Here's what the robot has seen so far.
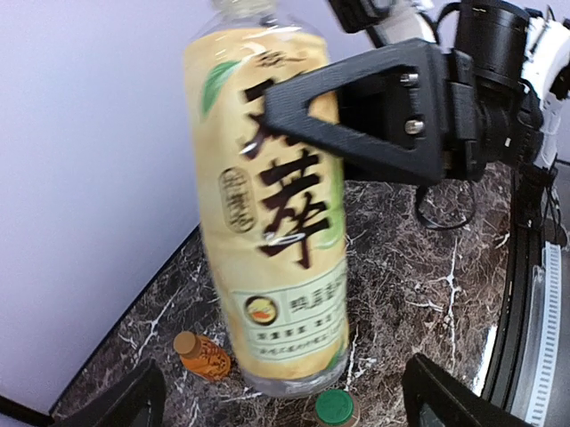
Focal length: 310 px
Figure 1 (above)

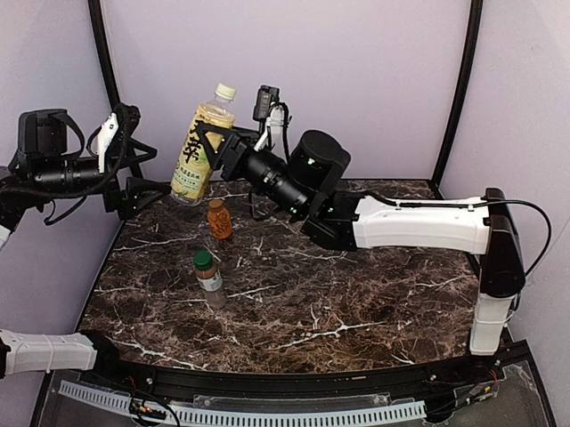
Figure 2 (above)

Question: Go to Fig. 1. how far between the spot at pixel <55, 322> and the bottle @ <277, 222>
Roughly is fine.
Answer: 644 mm

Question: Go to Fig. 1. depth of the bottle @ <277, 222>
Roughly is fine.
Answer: 113 mm

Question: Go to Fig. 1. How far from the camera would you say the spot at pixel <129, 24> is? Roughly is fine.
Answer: 498 mm

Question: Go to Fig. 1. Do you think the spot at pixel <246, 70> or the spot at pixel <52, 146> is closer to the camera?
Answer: the spot at pixel <246, 70>

